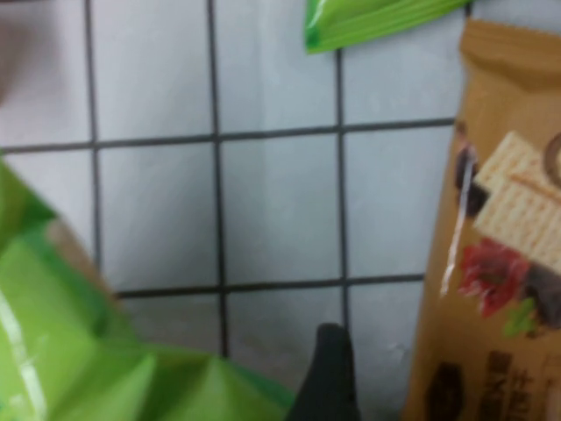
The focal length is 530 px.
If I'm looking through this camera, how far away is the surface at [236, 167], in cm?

Around 18 centimeters.

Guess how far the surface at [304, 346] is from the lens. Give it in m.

Somewhere near 0.18 meters.

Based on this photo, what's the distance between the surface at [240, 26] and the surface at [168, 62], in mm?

Somewhere around 27 millimeters.

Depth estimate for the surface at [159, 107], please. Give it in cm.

I'd estimate 18 centimeters.

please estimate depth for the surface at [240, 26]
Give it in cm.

The camera is 18 centimeters from the surface at [240, 26].

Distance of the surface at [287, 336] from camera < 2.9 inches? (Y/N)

N

